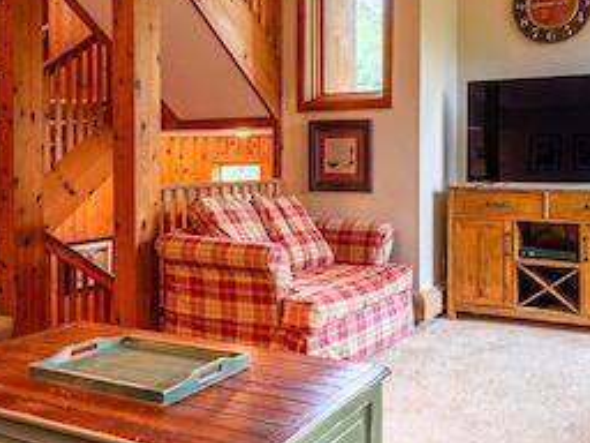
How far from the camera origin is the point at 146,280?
12.0 feet

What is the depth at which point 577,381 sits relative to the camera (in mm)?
3239

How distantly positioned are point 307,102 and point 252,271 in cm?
160

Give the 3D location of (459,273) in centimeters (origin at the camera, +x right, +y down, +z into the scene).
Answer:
(107, 32, 437)

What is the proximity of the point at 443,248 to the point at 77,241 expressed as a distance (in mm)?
2708

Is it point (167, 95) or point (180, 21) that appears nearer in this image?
point (180, 21)

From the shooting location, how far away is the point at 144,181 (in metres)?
3.57

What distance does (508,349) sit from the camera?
3.77 metres

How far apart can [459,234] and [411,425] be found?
71.7 inches

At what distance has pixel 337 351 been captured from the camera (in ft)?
11.1

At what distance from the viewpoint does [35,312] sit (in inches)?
158

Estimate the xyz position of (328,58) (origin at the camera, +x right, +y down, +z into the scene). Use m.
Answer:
(0.24, -1.12, 4.57)

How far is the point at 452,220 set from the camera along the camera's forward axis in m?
4.35

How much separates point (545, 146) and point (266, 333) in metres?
2.14

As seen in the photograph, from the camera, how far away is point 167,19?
418 centimetres

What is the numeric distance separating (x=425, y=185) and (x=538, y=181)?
2.33ft

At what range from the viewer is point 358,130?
4.37 metres

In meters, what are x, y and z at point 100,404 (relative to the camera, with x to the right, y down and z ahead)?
(-0.45, 0.42, 1.66)

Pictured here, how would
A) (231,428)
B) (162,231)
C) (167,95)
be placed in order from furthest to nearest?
(167,95), (162,231), (231,428)

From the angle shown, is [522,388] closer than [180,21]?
Yes

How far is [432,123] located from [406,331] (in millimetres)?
1339

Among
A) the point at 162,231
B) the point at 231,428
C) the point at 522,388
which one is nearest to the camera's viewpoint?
the point at 231,428

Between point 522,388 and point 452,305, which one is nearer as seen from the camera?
point 522,388
